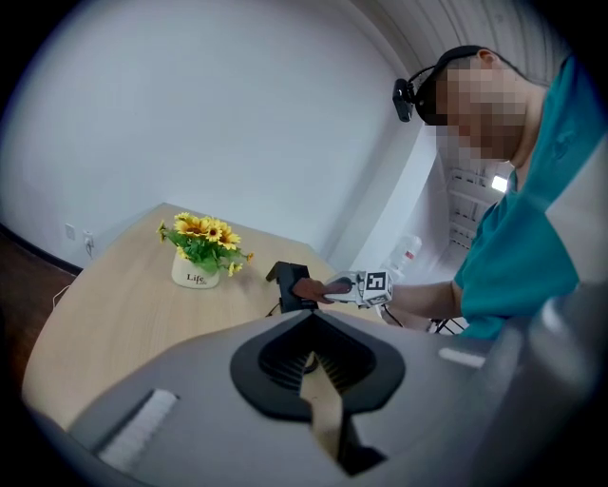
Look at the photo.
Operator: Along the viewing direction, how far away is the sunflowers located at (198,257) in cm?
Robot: From where the picture was taken, the sunflowers located at (198,257) is about 25.4 cm away.
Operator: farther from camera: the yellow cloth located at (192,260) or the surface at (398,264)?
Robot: I don't see the yellow cloth anywhere in the frame.
